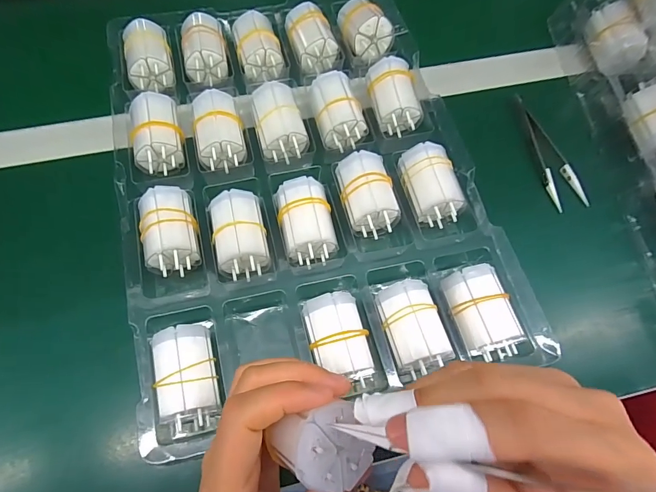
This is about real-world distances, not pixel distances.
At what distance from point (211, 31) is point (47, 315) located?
0.330 meters

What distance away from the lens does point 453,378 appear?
0.470 feet

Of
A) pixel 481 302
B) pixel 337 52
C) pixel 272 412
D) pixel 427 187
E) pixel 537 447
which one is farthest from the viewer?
pixel 337 52

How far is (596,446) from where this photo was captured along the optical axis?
0.392 ft

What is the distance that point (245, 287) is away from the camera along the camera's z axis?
292mm

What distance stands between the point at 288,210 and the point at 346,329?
0.099m

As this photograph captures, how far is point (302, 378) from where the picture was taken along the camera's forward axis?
0.177 metres

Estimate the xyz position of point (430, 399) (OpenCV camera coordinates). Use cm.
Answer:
(3.7, 5.7, 14.0)

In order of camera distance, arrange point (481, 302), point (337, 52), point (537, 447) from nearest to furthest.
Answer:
1. point (537, 447)
2. point (481, 302)
3. point (337, 52)

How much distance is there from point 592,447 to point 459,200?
219 millimetres

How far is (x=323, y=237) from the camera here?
0.923 ft

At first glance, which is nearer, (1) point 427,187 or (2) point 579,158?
(1) point 427,187

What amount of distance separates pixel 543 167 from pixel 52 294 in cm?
50.3

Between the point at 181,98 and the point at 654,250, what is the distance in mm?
428

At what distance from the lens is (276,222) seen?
0.295 metres

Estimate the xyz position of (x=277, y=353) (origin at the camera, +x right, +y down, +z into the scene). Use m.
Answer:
(-0.039, 0.083, 0.285)

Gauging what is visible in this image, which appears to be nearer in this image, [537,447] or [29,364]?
[537,447]

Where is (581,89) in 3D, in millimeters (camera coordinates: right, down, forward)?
(247, -151, 413)

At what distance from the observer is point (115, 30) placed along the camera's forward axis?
368 mm

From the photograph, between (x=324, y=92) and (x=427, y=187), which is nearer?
(x=427, y=187)

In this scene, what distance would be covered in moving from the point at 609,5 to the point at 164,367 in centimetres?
52.1

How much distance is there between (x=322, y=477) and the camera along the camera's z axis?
0.151 m

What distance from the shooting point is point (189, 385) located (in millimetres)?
226
